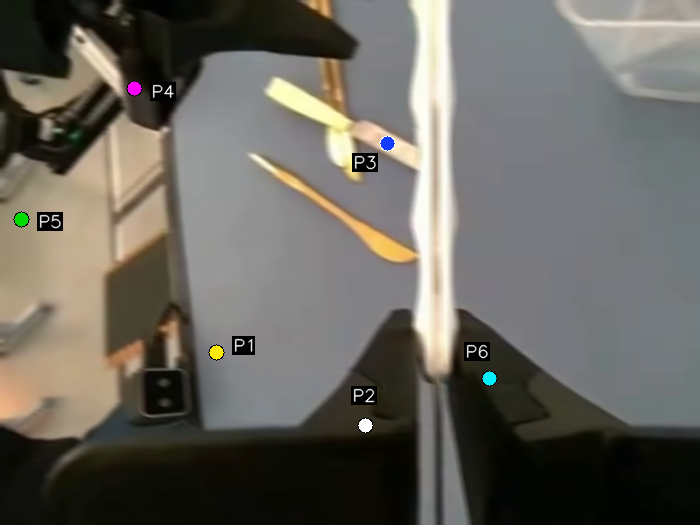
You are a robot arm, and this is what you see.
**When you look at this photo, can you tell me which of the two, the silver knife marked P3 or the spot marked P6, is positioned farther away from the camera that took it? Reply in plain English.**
The silver knife marked P3 sits farther back.

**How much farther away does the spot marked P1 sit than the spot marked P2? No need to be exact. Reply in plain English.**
401 millimetres.

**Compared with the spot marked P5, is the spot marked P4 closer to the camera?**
Yes.

